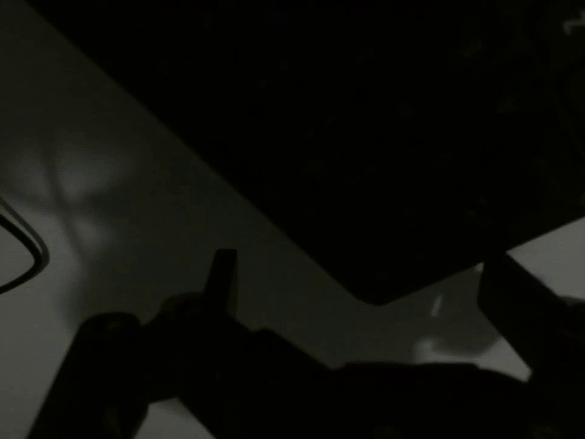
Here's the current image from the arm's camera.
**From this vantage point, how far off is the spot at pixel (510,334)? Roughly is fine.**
6 in

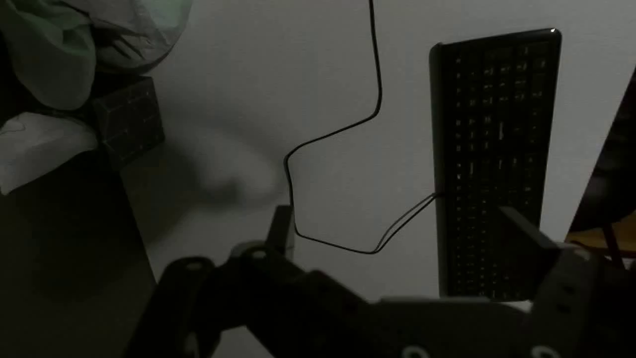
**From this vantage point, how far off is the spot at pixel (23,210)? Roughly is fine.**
21 in

